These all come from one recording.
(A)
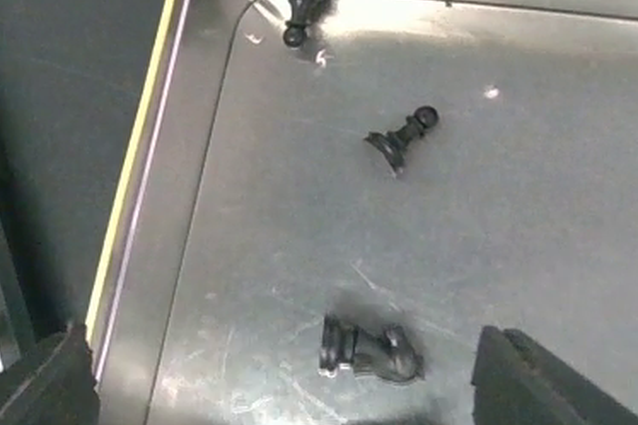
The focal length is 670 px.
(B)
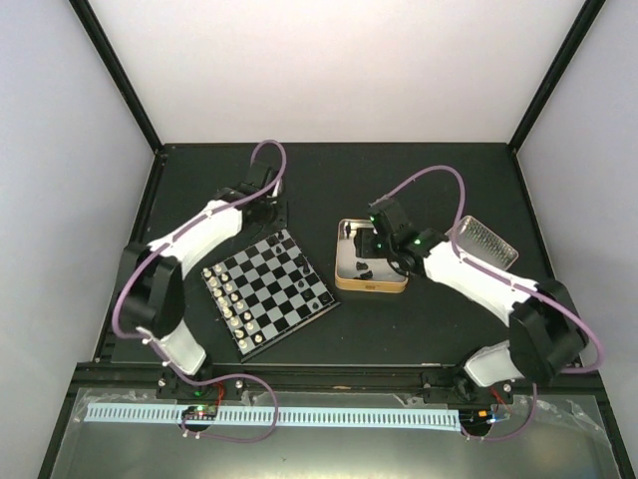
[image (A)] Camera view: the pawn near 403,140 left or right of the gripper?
right
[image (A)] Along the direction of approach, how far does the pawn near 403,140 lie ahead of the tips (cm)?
11.8 centimeters
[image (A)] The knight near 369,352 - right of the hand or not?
yes
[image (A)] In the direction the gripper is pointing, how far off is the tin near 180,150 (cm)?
11.7 centimeters
